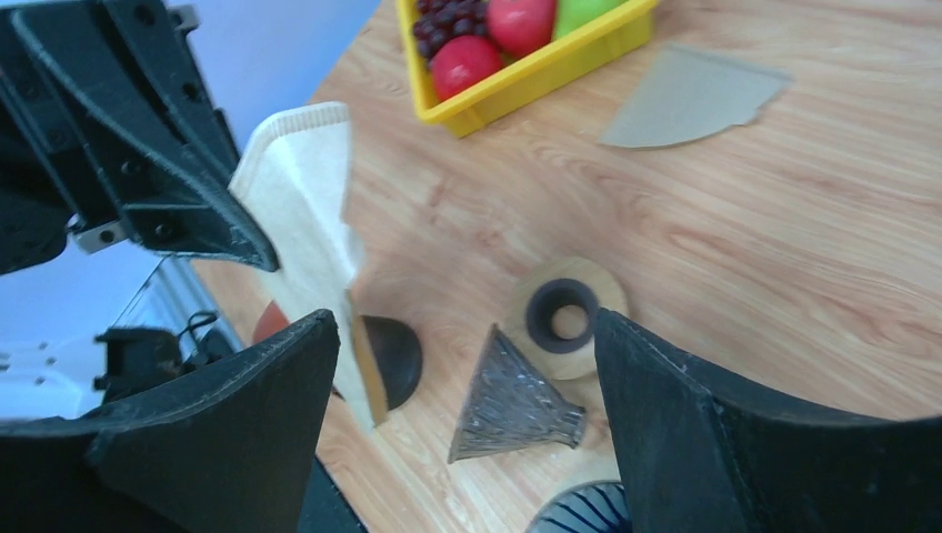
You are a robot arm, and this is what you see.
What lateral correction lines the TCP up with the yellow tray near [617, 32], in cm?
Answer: right: 14 cm
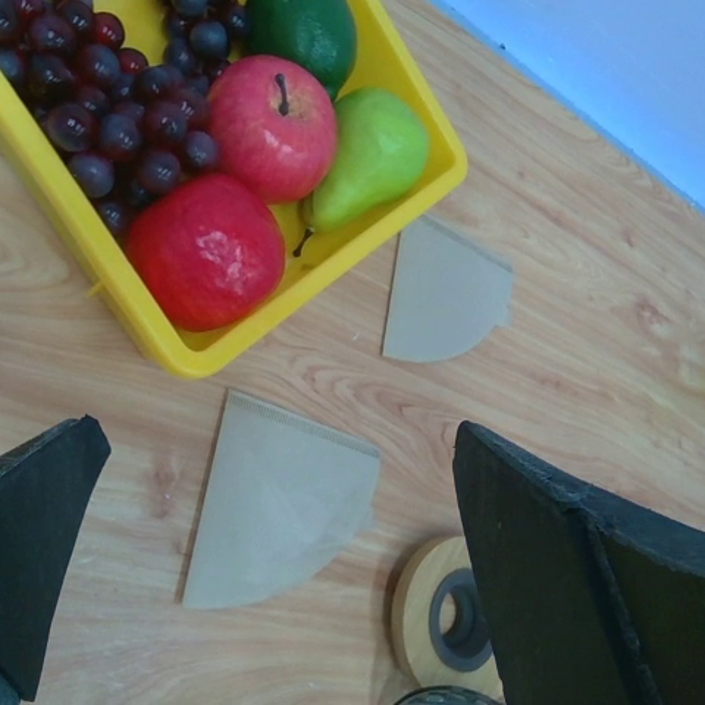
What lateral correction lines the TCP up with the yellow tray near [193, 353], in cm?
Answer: left: 4 cm
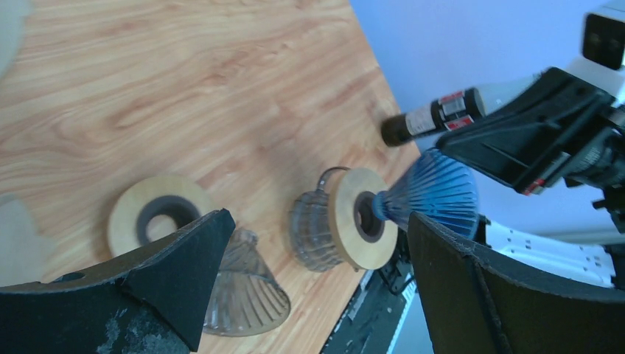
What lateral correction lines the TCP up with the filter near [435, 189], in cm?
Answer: right: 10 cm
